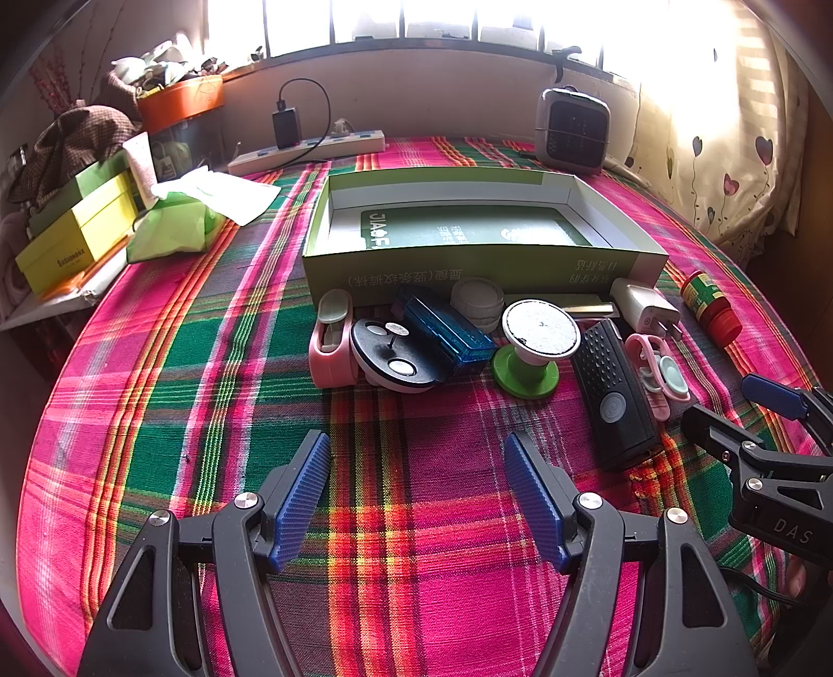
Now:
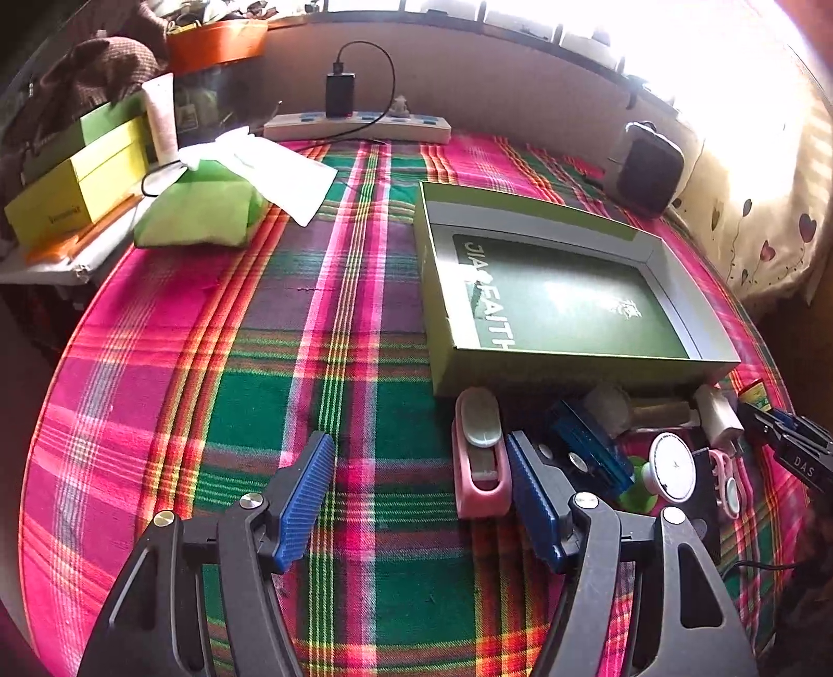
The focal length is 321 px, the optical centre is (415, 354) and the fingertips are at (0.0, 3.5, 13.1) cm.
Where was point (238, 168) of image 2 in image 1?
[199, 196]
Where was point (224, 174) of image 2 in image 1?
[185, 199]
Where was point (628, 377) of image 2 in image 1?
[509, 274]
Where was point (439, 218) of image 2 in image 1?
[349, 202]
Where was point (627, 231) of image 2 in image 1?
[536, 175]
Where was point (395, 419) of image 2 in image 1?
[286, 331]
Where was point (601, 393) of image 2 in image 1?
[464, 285]
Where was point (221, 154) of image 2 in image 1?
[185, 188]
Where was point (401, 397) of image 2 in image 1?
[294, 316]
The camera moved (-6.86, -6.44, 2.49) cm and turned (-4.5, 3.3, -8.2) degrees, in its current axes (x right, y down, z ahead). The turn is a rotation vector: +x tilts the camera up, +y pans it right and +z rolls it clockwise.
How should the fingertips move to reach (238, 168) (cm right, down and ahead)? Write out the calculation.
Same point in image 1: (199, 196)
Lens distortion: too large to triangulate
Depth by eye ≈ 15.8 cm
Right of the camera ≈ -11.4 cm
Down from the camera ≈ -11.9 cm
From the fingertips = (right, down, depth) - fingertips = (-11.4, -11.9, 15.8) - (0.0, 3.5, 13.1) = (-11.4, -15.4, 2.7) cm
If I closed now, would that point be between the fingertips? no
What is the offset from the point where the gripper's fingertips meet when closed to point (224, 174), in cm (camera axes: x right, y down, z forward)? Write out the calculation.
Same point in image 1: (185, 199)
Lens distortion: too large to triangulate
Depth by eye ≈ 14.8 cm
Right of the camera ≈ -11.7 cm
Down from the camera ≈ -11.0 cm
From the fingertips = (right, down, depth) - fingertips = (-11.7, -11.0, 14.8) - (0.0, 3.5, 13.1) = (-11.7, -14.5, 1.7) cm
If I closed now, would that point be between the fingertips? no
